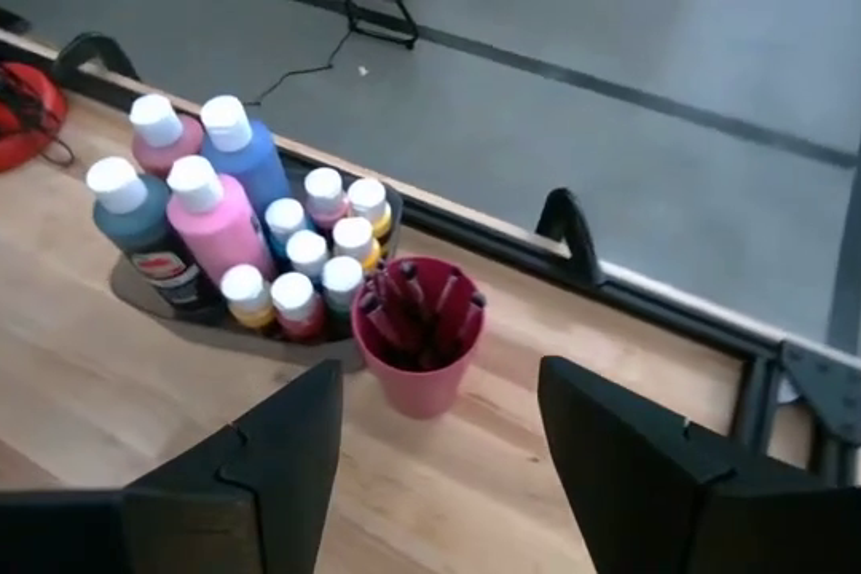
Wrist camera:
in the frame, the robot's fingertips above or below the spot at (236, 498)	above
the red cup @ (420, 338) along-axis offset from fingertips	22.3 cm
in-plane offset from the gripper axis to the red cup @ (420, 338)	0.2 cm to the right, 10.2 cm down
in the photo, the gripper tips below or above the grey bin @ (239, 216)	below
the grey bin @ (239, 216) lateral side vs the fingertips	left
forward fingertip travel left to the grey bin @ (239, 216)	22.8 cm
